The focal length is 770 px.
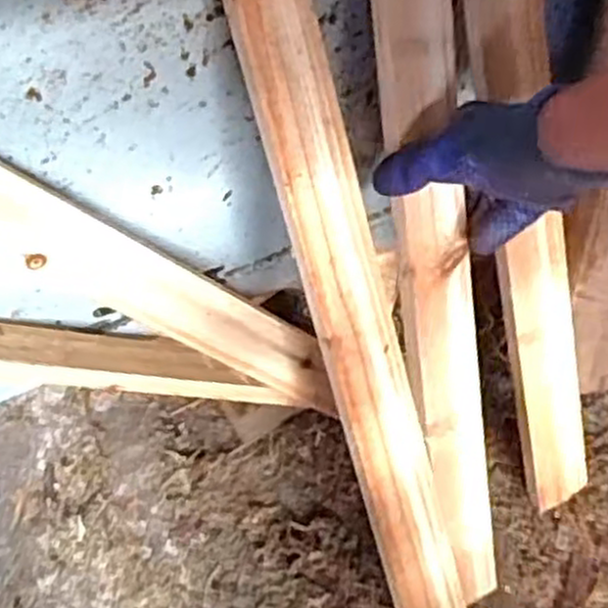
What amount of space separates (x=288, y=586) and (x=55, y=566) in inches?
8.19

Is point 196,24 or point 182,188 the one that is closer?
point 196,24

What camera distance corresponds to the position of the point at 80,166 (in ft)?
1.754

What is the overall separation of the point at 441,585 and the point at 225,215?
0.329 m

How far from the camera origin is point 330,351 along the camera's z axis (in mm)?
531

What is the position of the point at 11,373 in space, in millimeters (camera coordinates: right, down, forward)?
(-215, 50, 556)

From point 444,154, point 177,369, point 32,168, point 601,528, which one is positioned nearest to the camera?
point 444,154

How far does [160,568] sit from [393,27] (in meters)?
0.500

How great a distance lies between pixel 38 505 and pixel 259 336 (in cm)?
29.7

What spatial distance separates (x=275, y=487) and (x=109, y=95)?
411 millimetres

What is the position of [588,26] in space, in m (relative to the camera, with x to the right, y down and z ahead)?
(0.238, -0.234, 0.648)

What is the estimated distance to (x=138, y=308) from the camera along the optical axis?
0.558m

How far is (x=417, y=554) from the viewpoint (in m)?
0.599

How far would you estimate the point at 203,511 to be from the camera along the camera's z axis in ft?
2.411

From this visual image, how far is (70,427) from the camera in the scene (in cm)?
78.7

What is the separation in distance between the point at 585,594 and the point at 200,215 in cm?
44.8

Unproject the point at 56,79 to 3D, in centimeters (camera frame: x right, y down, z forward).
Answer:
(-16.1, -14.6, 47.6)

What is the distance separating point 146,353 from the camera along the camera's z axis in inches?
25.17

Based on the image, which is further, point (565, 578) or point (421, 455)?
point (565, 578)

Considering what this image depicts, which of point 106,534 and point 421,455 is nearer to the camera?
point 421,455

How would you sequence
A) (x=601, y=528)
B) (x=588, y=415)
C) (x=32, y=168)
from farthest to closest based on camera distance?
(x=588, y=415)
(x=601, y=528)
(x=32, y=168)

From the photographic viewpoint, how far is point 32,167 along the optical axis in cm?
51.4

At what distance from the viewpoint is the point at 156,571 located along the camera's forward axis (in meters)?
0.702
